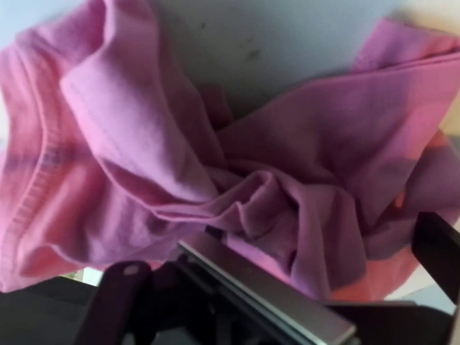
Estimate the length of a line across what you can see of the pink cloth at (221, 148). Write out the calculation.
Physical span ≈ 17.8 cm
Endpoints: (7, 144), (456, 154)
Apparent span = √((456 − 7)² + (154 − 144)²) = 449 px
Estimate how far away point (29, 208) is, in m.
0.132
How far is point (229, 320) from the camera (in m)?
0.093
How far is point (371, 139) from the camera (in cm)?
13.8
